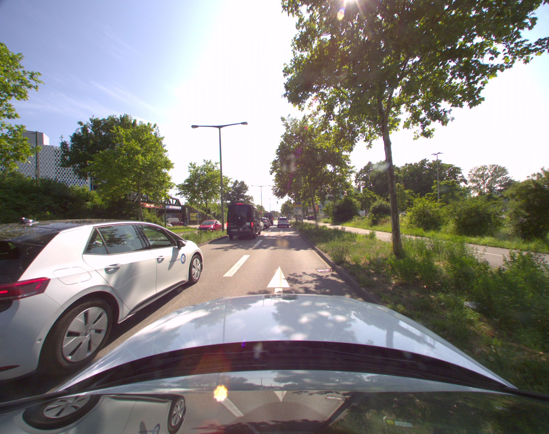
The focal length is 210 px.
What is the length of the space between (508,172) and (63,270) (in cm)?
11314

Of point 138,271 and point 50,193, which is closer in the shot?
point 138,271

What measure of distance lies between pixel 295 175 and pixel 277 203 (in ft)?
65.2

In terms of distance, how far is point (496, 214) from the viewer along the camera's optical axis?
11.5 m

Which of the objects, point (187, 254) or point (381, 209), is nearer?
point (187, 254)

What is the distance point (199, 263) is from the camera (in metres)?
5.20

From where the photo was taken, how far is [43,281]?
186 centimetres

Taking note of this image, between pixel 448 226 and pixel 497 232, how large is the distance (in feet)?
10.1

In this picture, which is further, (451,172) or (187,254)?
(451,172)

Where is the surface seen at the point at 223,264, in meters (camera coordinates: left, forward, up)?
(1.82, 6.83, -1.61)

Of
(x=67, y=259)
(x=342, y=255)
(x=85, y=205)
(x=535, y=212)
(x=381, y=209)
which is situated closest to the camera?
(x=67, y=259)

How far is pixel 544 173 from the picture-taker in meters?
8.67

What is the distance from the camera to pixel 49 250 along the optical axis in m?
2.01

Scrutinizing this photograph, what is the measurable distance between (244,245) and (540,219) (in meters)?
13.3

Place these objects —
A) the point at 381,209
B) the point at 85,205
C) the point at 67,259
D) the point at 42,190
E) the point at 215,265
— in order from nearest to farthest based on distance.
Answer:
the point at 67,259
the point at 215,265
the point at 381,209
the point at 42,190
the point at 85,205

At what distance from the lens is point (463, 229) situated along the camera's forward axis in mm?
12280

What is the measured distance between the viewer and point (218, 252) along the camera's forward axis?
935 cm

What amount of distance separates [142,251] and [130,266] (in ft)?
1.25

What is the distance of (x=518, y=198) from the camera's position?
883cm

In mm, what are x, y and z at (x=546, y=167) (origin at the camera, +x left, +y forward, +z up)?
(-10913, 8356, 1930)

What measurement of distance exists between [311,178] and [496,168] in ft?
312

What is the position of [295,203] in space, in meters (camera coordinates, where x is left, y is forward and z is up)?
(-4.03, 47.62, 2.90)

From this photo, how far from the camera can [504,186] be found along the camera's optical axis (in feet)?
30.8
